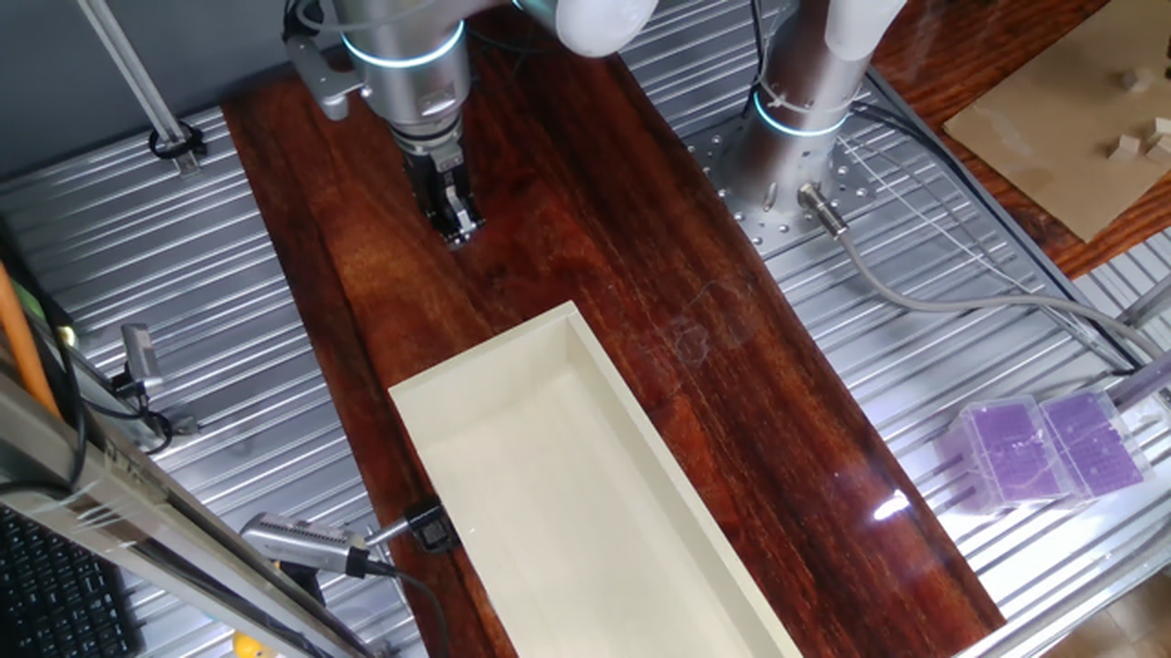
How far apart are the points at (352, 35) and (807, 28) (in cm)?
53.0
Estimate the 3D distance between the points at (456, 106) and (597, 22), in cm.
17.9
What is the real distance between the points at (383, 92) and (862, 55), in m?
0.569
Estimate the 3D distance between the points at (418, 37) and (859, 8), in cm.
48.7
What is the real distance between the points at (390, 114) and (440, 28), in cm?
10.0
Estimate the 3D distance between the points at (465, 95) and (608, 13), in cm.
18.4
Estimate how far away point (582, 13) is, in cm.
61.6
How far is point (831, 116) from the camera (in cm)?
105.4
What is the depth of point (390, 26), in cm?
64.7
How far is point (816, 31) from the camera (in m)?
0.944
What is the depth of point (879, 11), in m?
0.911
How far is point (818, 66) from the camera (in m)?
0.981
